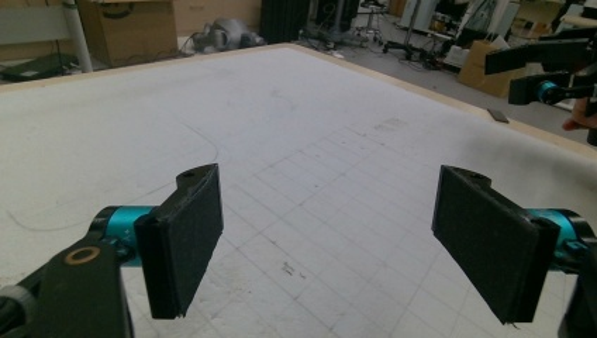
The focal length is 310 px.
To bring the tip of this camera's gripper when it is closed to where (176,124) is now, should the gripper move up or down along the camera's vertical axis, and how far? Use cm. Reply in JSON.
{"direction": "up", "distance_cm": 5.1}

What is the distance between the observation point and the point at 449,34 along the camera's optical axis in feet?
11.200

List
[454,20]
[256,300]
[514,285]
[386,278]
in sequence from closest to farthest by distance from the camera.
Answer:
[514,285] < [256,300] < [386,278] < [454,20]

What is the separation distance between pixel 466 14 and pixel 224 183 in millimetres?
3691

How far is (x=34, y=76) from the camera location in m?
1.717

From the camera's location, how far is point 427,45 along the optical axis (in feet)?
11.506

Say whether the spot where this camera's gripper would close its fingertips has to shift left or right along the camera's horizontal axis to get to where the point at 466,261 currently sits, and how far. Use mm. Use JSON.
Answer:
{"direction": "right", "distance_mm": 38}

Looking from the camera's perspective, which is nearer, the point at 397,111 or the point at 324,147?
the point at 324,147

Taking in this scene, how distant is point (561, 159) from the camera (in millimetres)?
350

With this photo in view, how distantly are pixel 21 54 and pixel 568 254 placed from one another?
8.841 feet

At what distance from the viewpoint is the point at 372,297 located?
172 mm

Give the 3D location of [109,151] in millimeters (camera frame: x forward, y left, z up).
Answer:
(250, 156, 15)

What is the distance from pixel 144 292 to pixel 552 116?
3093mm

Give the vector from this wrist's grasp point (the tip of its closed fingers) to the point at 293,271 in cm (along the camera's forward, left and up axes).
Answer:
(6.6, 1.3, -5.3)

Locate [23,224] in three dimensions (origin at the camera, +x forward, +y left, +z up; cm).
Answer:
(18.1, 16.5, -3.3)

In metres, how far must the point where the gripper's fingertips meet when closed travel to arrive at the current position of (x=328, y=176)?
0.150

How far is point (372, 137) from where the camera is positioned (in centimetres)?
33.1

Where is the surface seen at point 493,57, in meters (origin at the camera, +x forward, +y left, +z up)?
(0.327, -0.210, 0.121)

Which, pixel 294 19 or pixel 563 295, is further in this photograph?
pixel 294 19

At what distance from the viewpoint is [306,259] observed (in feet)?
0.616

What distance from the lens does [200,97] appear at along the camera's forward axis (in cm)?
35.5

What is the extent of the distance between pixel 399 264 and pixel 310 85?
0.307 metres

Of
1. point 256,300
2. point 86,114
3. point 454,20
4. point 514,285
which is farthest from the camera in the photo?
point 454,20

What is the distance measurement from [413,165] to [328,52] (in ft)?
10.082

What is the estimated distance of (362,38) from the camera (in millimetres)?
3526

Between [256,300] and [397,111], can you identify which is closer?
[256,300]

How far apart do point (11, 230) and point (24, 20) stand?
1.822 metres
